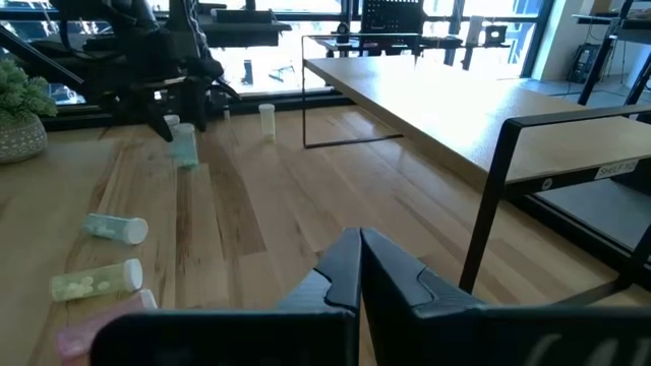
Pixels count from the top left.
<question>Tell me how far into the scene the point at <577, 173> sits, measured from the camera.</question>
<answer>19 cm</answer>
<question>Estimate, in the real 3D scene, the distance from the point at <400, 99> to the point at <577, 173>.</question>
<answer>16 cm</answer>
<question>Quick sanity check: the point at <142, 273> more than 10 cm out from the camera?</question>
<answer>yes</answer>
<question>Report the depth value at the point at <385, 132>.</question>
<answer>66 cm</answer>
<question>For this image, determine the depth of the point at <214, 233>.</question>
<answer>36 cm</answer>
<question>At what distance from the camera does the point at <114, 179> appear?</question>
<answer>46 cm</answer>
